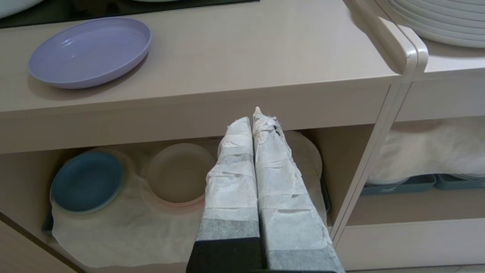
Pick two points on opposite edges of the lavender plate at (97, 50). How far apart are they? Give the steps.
Actual size ≈ 19.1 cm
Edge pixels: (31, 73), (150, 33)
Apparent size = √((150 − 31)² + (73 − 33)²) = 126 px
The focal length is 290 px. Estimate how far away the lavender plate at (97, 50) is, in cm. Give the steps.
Distance = focal length × actual size / apparent size = 290 × 19.1 / 126 = 44.0 cm
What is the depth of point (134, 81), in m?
0.424
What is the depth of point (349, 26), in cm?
47.4
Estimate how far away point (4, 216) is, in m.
0.658
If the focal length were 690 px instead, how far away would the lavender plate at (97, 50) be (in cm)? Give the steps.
Distance = focal length × actual size / apparent size = 690 × 19.1 / 126 = 104.6 cm
